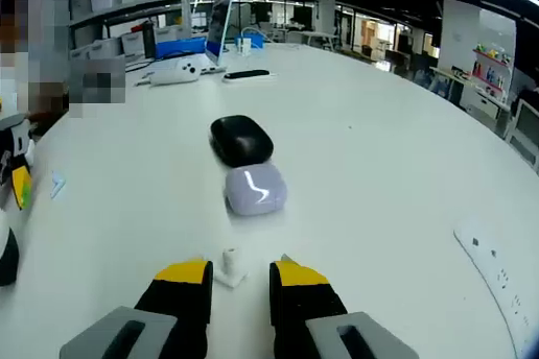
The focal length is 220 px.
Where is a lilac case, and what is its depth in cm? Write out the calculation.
Position in the image: (256, 190)
Opposite edges: (226, 194), (284, 184)
Apparent size = √((284 − 226)² + (194 − 184)²) = 59 px
Real size ≈ 4.8 cm
Distance from the camera = focal length × real size ÷ apparent size = 220 × 4.8 ÷ 59 = 17.9 cm
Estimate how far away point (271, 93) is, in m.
0.424
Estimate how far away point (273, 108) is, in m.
0.359
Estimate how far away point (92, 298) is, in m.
0.104
